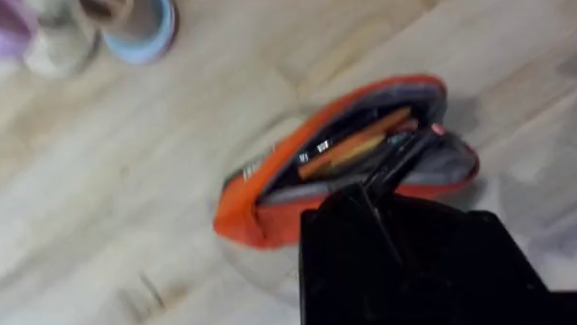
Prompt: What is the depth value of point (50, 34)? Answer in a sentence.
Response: The depth of point (50, 34) is 39.5 cm.

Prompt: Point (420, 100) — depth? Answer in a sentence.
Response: From the viewpoint of this photo, point (420, 100) is 29.5 cm away.

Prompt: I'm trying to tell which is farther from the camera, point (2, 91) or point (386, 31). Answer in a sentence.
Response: In terms of distance to the camera, between point (2, 91) and point (386, 31) the larger belongs to point (2, 91).

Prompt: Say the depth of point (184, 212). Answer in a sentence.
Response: From the lens, point (184, 212) is about 38.0 cm away.

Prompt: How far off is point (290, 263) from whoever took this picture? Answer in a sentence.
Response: Relative to the camera, point (290, 263) sits at a depth of 36.0 cm.

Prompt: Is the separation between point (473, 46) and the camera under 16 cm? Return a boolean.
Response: false

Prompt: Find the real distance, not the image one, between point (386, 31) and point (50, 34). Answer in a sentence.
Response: The distance separating point (386, 31) and point (50, 34) is roughly 36.6 cm.

